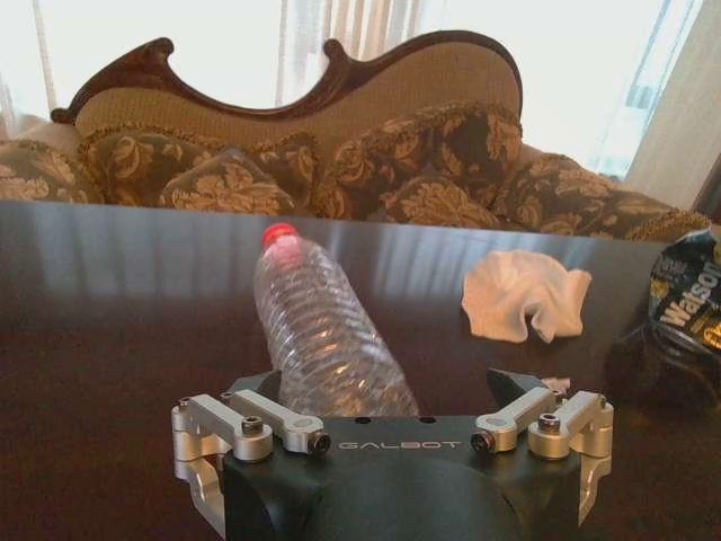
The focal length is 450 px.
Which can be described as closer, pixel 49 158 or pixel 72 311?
pixel 72 311

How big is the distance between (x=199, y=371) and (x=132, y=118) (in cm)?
143.4

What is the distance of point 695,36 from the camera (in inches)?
75.53

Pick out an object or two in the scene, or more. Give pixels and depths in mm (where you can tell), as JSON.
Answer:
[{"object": "tissue", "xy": [524, 295], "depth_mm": 369}, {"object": "bottle", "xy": [328, 339]}]

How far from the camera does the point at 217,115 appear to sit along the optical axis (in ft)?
4.96

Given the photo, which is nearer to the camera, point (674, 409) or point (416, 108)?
point (674, 409)

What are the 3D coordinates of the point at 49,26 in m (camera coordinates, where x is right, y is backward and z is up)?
(-1.272, -1.793, 1.014)

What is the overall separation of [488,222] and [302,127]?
0.72 metres

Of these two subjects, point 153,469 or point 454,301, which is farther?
point 454,301

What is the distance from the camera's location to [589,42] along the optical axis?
7.765ft

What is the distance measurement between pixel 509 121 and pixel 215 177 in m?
1.01

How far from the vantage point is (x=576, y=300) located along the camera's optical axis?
36.5 cm

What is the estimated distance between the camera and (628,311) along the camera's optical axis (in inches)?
17.06

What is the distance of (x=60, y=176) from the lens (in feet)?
3.78

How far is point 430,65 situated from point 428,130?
0.960ft

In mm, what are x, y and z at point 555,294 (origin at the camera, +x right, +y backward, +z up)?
(159, -364, -15)

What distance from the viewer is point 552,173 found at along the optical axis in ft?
4.87

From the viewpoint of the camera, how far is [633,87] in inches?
101.53
